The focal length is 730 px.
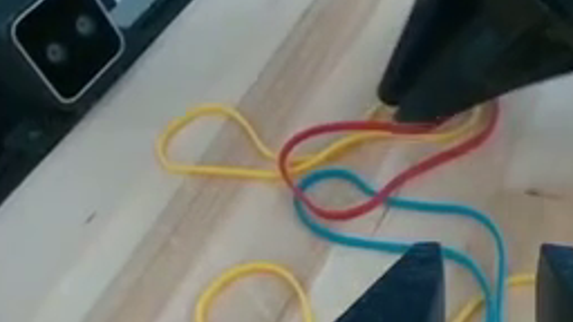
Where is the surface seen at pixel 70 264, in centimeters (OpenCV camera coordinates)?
(-7.6, 3.7, 28.3)

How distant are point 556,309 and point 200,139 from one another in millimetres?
232

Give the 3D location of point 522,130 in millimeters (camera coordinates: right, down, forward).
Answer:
(89, -11, 265)

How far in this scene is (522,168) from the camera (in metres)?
0.254

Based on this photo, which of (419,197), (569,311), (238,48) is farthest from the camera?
(238,48)

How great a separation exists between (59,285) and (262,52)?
0.130m

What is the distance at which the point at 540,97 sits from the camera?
0.274 metres

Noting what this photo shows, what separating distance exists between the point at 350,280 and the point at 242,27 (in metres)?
0.156

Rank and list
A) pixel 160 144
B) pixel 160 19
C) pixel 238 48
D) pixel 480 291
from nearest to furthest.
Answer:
pixel 480 291, pixel 160 144, pixel 238 48, pixel 160 19

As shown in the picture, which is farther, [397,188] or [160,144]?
[160,144]

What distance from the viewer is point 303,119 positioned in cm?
30.2

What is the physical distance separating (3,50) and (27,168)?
49 mm

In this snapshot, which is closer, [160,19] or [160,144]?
[160,144]

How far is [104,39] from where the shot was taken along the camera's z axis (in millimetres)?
338

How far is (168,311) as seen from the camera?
25.7cm

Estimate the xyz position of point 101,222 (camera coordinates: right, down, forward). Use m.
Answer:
(-0.067, 0.023, 0.293)

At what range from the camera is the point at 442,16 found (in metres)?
0.253

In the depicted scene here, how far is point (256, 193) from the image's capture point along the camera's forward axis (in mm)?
281

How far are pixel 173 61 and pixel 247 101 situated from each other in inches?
1.98

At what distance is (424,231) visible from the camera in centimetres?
24.8

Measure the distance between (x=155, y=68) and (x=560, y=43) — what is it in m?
0.190

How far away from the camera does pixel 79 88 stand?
0.331 meters

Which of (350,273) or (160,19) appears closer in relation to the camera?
(350,273)
